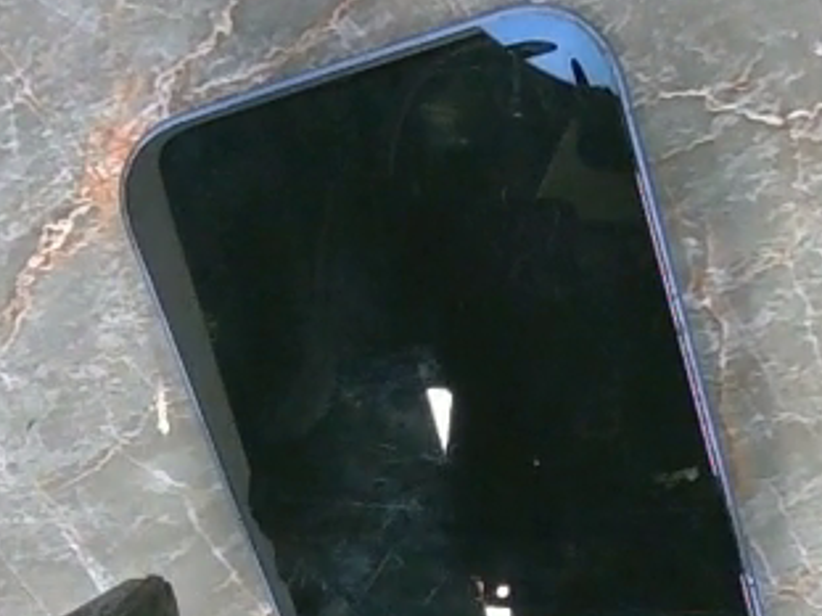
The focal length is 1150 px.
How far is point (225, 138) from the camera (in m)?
0.156
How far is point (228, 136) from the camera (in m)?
0.156
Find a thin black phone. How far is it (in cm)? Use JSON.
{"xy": [392, 215], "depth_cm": 15.7}
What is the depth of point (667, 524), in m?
0.169
